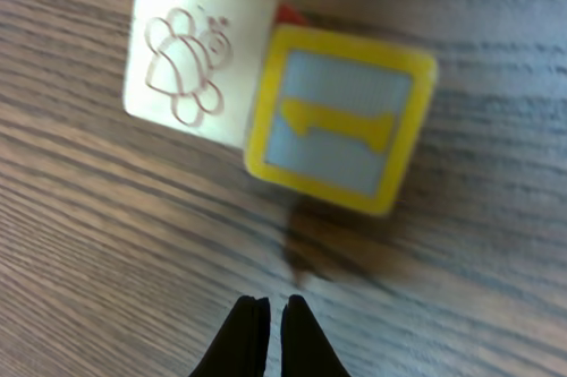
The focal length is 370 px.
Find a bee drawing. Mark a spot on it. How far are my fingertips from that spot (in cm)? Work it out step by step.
Where the fingertips would meet: pixel (258, 316), depth ~ 9.5 cm
Bee drawing: pixel (186, 66), depth ~ 7.5 cm
Forward = object depth - fingertip depth = 7.5 - 9.5 = -2.0 cm
Right of the fingertips ~ -1.4 cm
Down from the fingertips ~ -5.8 cm
Total distance = sqrt(forward**2 + right**2 + down**2) = sqrt((-2.0)**2 + (-1.4)**2 + (-5.8)**2) = 6.3 cm
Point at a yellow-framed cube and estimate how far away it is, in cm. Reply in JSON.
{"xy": [339, 120], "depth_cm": 6.7}
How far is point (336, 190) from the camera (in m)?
0.071
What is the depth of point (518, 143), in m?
0.085
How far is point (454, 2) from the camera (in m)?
0.083
